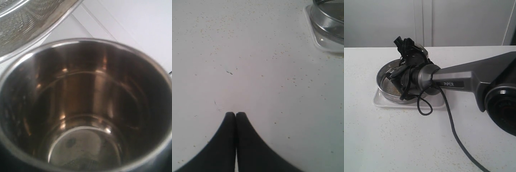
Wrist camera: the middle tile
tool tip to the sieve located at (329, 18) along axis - 25 centimeters
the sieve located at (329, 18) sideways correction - right by 18 centimeters
